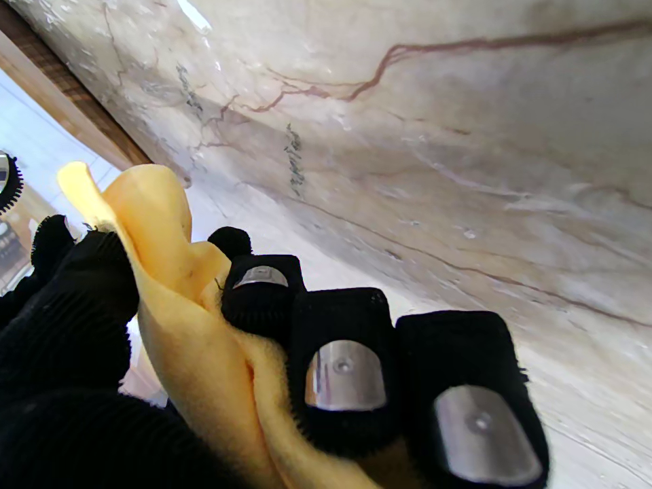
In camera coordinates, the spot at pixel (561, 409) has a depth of 0.157 m.
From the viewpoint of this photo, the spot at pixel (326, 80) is 0.088 m away.
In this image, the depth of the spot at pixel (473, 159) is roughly 0.079 m.
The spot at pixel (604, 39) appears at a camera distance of 0.049 m.
